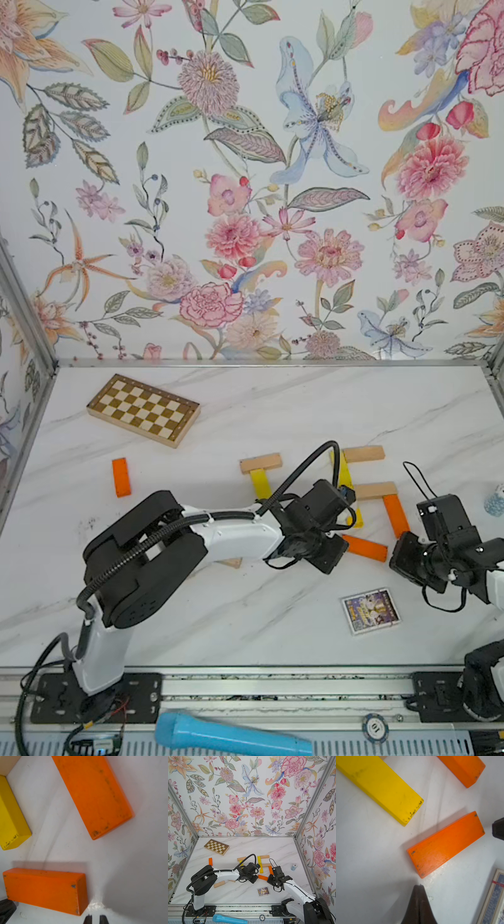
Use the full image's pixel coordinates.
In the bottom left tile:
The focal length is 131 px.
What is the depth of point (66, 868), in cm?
11.5
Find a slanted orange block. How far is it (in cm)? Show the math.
Position in the image: (90, 786)
Edge pixels: (67, 789), (111, 768)
Size in pixels = √((111 − 67)² + (789 − 768)²) = 49 px
True size ≈ 3.0 cm
Distance = focal length × true size / size in pixels = 131 × 3.0 / 49 = 8.0 cm
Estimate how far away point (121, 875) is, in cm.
9.6
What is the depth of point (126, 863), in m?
0.093
